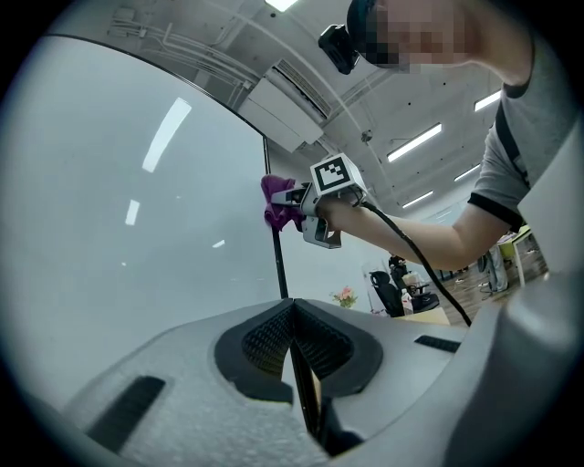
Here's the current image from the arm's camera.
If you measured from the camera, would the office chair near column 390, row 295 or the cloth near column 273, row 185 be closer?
the cloth
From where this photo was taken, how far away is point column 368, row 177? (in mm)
3525 mm
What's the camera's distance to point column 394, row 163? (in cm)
297.7 cm
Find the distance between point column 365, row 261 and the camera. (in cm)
251.4 cm
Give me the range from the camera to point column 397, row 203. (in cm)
459.0 cm
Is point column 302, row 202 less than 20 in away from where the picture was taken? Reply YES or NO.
YES
